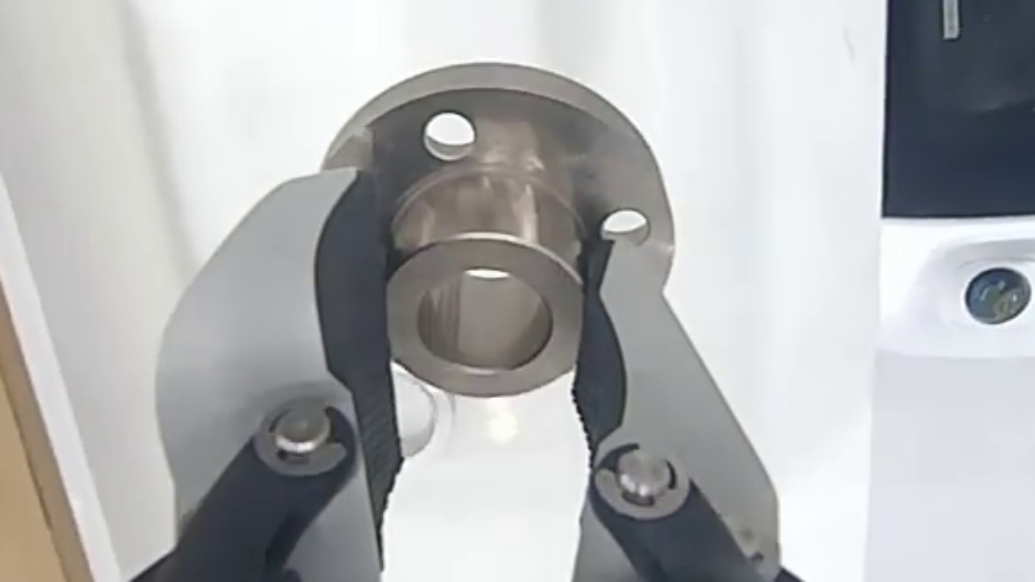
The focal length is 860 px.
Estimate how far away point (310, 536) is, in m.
0.083
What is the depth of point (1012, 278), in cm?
64.5
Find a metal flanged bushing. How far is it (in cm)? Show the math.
Location: (502, 174)
Opposite edges: (389, 263), (656, 169)
Size in the image = √((656 − 389)² + (263 − 169)²) = 283 px
True size ≈ 4.0 cm
Depth = focal length × true size / size in the image = 860 × 4.0 / 283 = 12.2 cm
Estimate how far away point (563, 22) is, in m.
0.286
